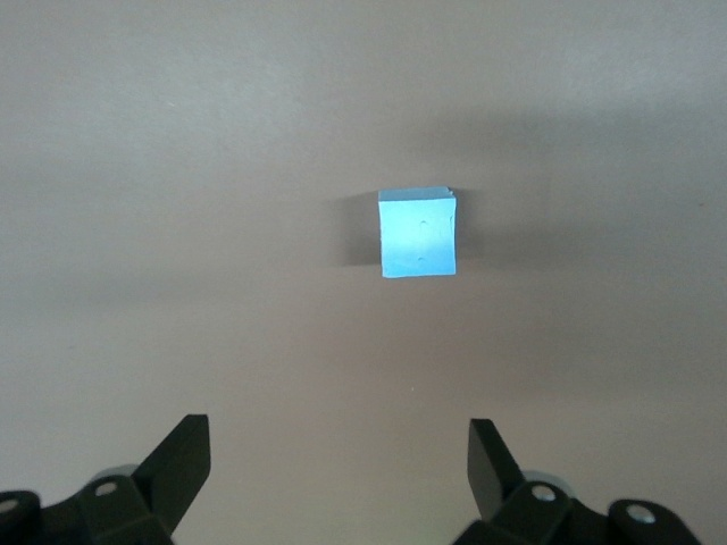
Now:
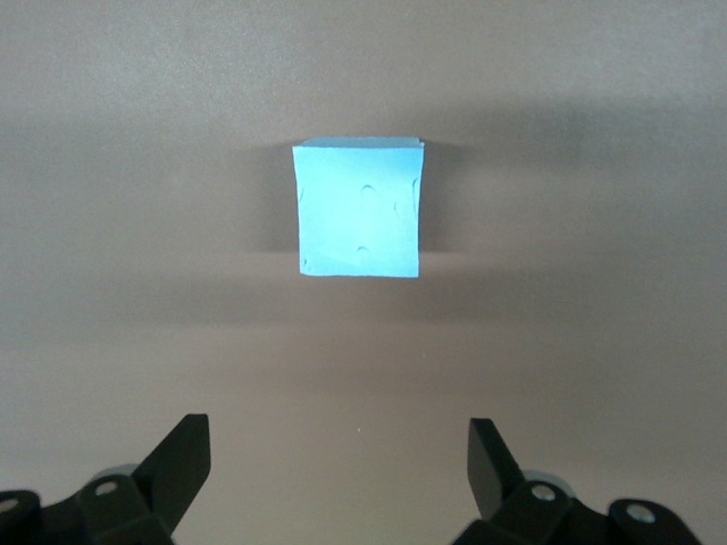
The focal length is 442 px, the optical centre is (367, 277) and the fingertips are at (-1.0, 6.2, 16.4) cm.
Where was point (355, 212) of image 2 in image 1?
[417, 237]
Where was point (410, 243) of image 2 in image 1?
[450, 253]
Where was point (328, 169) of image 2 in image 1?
[400, 214]
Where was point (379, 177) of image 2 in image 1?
[430, 216]
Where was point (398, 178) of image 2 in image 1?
[441, 216]
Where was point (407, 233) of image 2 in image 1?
[448, 247]
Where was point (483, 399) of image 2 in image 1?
[498, 365]
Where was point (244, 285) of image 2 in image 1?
[343, 288]
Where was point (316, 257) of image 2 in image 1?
[392, 266]
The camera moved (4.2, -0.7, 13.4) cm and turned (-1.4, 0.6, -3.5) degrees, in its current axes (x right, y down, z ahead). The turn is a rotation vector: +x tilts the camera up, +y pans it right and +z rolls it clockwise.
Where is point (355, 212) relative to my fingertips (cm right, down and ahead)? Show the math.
Match in image 1: (417, 237)
Lens distortion: small
With the camera's turn undone = (417, 237) rotated by (1.4, -0.6, 3.5) degrees = (415, 229)
Shift in x = 415 − 355 = 60 px
Pixels from centre = 415 − 367 = 48 px
Depth = (focal length × move right − pixels from centre × move ahead) / shift = (442 × 4.2 − 48 × 13.4) / 60 = (1856.4 − 643.2) / 60 = 1213.2 / 60 = 20.2 cm
Right of the camera = (x − centre x) × depth / focal length = (355 − 367) × 20.2 / 442 = -0.5 cm
Down from the camera = (y − centre y) × depth / focal length = (212 − 277) × 20.2 / 442 = -3.0 cm
From the fingertips = (right, down, depth) − fingertips = (-0.5, -3.0, 20.2) − (-1.0, 6.2, 16.4) = (0.5, -9.2, 3.8) cm
Between the fingers? no
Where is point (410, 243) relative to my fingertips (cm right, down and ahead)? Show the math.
Match in image 1: (450, 253)
Lens distortion: small
With the camera's turn undone = (450, 253) rotated by (1.4, -0.6, 3.5) degrees = (447, 247)
Shift in x = 447 − 410 = 37 px
Pixels from centre = 447 − 367 = 80 px
Depth = (focal length × move right − pixels from centre × move ahead) / shift = (442 × 4.2 − 80 × 13.4) / 37 = (1856.4 − 1072) / 37 = 784.4 / 37 = 21.2 cm
Right of the camera = (x − centre x) × depth / focal length = (410 − 367) × 21.2 / 442 = 2.1 cm
Down from the camera = (y − centre y) × depth / focal length = (243 − 277) × 21.2 / 442 = -1.6 cm
From the fingertips = (right, down, depth) − fingertips = (2.1, -1.6, 21.2) − (-1.0, 6.2, 16.4) = (3.1, -7.8, 4.8) cm
Between the fingers? no
